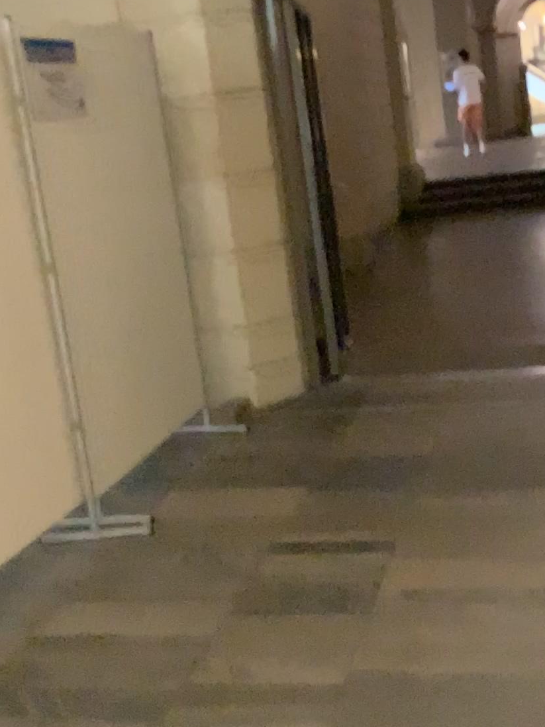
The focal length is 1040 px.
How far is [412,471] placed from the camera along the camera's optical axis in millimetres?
4252

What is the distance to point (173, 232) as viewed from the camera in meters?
4.96

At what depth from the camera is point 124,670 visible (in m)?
3.03

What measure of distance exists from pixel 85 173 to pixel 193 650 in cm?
196

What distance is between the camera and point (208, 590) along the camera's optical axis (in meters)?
3.46

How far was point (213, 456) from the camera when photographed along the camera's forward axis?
4.72 metres

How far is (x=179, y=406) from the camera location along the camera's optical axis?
16.3 ft

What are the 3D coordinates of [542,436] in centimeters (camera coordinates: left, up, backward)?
(-115, -31, -443)

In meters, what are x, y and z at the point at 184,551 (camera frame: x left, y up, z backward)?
(0.31, -0.66, -3.80)

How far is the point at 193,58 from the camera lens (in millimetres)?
4933

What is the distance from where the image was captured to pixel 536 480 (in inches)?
156

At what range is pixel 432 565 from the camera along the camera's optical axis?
11.2 feet

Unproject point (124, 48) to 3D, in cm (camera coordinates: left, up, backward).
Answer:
(65, 139, -456)
